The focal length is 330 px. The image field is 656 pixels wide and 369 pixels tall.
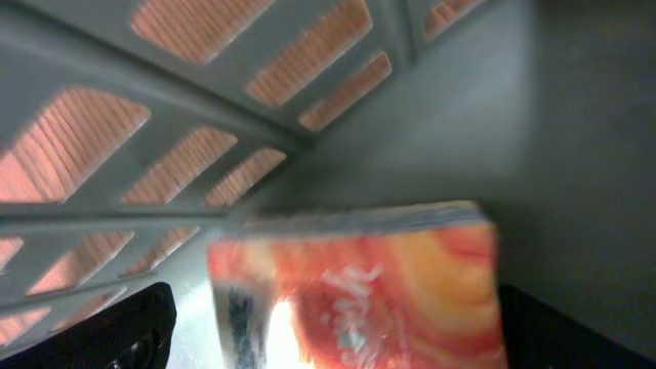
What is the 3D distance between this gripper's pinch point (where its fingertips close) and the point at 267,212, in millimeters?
35

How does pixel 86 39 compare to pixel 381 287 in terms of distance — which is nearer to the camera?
pixel 86 39

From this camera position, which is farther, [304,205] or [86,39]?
[304,205]

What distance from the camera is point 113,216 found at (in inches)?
2.70

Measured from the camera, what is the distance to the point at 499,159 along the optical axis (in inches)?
3.70

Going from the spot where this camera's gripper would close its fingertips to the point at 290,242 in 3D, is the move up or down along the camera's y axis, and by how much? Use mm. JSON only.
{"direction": "up", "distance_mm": 21}

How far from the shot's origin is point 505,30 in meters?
0.089

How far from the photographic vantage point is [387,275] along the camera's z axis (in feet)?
0.238

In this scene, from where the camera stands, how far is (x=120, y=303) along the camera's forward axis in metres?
0.077

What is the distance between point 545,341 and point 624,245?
0.039 metres

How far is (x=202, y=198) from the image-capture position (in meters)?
0.086

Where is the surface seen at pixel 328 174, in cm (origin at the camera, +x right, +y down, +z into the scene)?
(-0.1, -0.3, 10.5)

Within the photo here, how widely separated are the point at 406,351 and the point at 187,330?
0.291ft

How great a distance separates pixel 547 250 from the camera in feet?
0.300

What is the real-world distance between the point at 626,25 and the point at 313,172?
0.092 m

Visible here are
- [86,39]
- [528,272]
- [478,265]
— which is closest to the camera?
[86,39]

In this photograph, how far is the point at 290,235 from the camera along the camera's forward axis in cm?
7.5

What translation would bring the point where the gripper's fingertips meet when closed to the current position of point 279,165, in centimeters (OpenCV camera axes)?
(-1.5, -4.0, 0.5)

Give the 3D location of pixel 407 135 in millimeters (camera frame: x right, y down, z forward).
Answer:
(23, -15, 99)

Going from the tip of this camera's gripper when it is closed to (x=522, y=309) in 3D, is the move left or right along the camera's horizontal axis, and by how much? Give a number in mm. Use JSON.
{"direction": "right", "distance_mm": 47}

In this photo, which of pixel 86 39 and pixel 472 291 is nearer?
pixel 86 39

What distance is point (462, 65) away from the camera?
9.3 centimetres

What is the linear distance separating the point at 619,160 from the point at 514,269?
0.129ft

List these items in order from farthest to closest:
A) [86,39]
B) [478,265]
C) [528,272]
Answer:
[528,272]
[478,265]
[86,39]

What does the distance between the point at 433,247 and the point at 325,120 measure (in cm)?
4.6

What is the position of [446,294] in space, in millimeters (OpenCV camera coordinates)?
(25, 24, 71)
